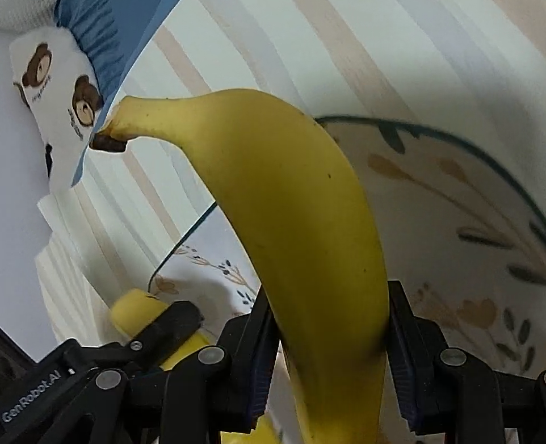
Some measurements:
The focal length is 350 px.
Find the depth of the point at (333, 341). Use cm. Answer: 8.9
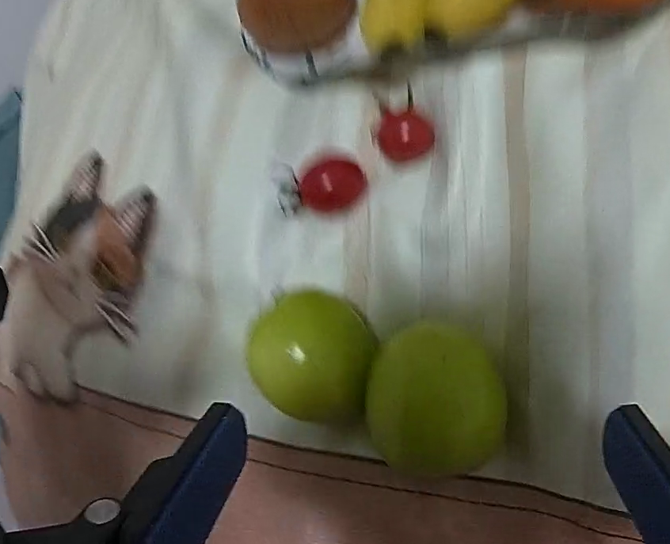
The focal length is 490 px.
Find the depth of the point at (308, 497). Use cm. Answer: 19.8
